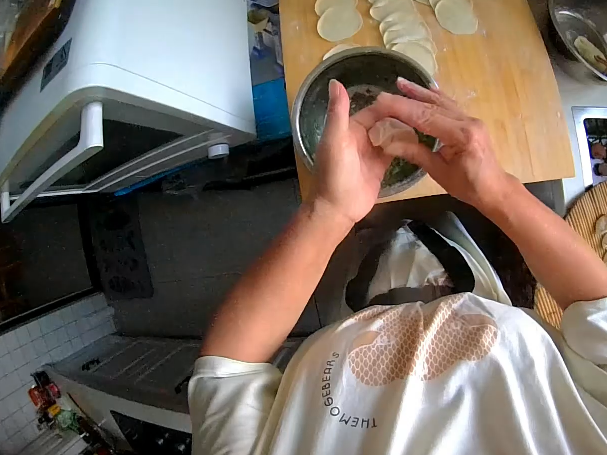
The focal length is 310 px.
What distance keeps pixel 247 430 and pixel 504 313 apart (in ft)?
0.833

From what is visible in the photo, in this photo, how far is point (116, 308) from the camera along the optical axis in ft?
6.655

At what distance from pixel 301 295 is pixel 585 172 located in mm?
616

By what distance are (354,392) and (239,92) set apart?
45.0 cm

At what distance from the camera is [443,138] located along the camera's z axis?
0.235 meters

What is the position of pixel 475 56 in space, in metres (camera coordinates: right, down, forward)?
(0.275, -0.300, 0.408)

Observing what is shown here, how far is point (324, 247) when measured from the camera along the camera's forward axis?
27.4 centimetres

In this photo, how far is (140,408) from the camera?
1030 millimetres

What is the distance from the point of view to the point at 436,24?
0.415 meters

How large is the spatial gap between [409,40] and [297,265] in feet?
1.373

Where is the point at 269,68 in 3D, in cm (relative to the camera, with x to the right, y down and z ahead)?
(-7.8, -30.7, 54.6)

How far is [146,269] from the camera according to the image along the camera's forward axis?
1891mm

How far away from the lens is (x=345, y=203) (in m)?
0.259

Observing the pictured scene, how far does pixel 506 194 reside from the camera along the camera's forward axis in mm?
240

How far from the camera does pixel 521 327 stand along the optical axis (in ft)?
0.695

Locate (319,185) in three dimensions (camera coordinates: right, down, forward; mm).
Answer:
(12, -34, 248)
